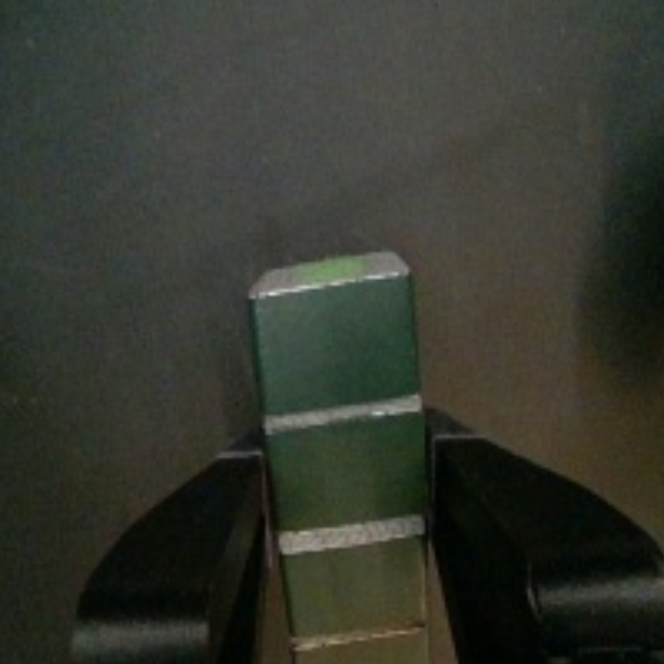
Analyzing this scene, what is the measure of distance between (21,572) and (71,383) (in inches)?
2.25

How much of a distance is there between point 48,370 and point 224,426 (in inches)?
2.32

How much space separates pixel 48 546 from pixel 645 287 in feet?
0.696

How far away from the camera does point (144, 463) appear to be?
173mm

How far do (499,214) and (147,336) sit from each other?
0.116 m

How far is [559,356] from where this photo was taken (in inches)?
6.84

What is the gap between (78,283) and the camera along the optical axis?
16.3cm

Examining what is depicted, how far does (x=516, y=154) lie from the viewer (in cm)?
16.3

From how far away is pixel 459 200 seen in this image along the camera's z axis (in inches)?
6.46

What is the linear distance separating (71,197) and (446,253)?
0.386ft

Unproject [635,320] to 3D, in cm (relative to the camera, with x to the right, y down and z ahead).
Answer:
(10.0, -0.3, 17.3)

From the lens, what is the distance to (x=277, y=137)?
159 millimetres

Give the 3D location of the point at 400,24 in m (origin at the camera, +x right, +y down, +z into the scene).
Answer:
(0.020, -0.068, 0.155)

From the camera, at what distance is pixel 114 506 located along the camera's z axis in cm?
17.5

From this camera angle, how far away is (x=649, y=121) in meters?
0.163

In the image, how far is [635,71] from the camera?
160 millimetres

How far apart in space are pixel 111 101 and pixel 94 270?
0.039m

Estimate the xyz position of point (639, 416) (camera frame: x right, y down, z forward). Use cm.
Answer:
(10.5, 2.2, 17.8)
